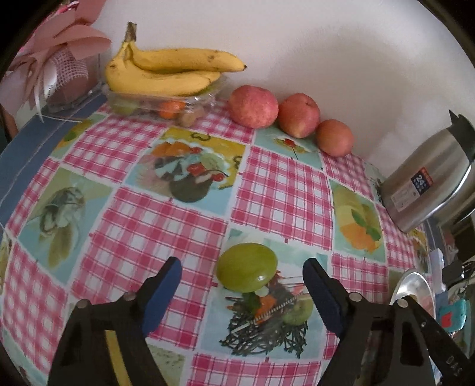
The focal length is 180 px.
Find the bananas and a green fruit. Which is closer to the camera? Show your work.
Bananas: at (166, 71), depth: about 20.1 cm
Green fruit: at (247, 270), depth: about 12.5 cm
Compare the depths: 12.5 < 20.1
Answer: green fruit
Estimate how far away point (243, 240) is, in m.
0.170
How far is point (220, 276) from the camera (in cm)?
12.7
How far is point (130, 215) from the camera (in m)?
0.152
